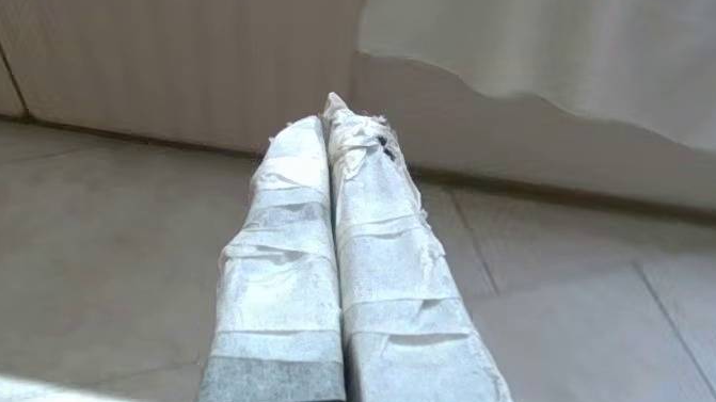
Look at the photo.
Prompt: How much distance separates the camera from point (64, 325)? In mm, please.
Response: Depth: 779 millimetres.

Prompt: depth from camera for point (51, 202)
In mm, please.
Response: Approximately 869 millimetres.

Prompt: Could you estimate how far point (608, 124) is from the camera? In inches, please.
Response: Looks like 31.5 inches.

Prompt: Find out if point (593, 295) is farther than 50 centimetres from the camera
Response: yep

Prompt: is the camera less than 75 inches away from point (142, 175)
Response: yep

